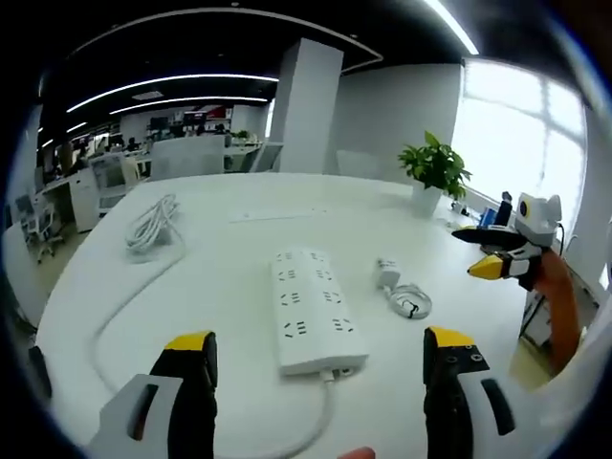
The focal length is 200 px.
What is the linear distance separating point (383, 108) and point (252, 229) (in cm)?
260.2

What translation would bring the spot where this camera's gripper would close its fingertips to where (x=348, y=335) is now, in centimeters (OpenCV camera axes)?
(3.8, 5.1, 7.2)

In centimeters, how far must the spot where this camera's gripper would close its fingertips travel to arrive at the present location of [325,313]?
10.0

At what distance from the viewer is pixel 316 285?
257 mm

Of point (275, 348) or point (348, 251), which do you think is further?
point (348, 251)

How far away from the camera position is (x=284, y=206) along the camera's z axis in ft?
1.93

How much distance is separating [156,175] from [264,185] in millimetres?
695

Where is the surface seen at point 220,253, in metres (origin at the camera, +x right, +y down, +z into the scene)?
(-0.168, 0.026, 0.333)

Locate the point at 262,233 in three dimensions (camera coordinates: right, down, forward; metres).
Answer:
(-0.111, -0.011, 0.422)

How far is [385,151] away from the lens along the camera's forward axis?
2.29m

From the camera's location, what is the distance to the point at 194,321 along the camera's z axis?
0.20 meters

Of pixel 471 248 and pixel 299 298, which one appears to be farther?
pixel 471 248

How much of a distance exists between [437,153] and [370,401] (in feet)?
2.92

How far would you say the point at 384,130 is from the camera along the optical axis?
2226mm

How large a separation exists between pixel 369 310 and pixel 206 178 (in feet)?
2.88

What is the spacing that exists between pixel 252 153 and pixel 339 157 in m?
0.74

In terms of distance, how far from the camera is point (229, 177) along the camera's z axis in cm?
84.7

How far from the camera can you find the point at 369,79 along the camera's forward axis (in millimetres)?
2161

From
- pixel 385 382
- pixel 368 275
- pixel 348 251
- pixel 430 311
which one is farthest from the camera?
pixel 348 251

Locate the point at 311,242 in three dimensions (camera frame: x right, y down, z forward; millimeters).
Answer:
(-7, 7, 420)

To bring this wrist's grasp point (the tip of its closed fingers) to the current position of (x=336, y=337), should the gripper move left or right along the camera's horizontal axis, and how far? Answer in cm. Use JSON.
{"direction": "right", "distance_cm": 2.4}

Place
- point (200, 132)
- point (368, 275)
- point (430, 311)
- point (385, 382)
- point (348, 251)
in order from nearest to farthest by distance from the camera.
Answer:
point (385, 382)
point (430, 311)
point (368, 275)
point (348, 251)
point (200, 132)

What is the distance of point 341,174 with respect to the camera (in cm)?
139.6

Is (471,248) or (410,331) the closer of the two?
(410,331)

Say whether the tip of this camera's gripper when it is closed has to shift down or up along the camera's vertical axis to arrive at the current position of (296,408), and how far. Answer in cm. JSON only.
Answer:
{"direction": "down", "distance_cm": 10.5}

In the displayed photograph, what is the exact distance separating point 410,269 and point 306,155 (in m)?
2.38

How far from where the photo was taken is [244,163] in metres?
1.72
